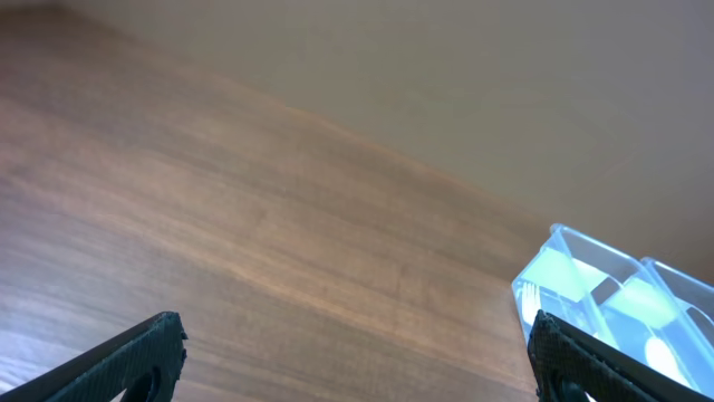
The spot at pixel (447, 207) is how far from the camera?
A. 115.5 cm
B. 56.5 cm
B. 56.5 cm
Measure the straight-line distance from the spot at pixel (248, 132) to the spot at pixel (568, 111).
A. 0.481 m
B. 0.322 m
A. 0.481 m
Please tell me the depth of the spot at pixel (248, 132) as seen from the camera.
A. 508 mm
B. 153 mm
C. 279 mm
A. 508 mm
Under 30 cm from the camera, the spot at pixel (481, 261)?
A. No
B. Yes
A. No
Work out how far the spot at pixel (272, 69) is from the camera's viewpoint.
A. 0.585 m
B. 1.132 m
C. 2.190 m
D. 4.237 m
A. 0.585 m
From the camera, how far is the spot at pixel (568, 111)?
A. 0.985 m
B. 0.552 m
B. 0.552 m
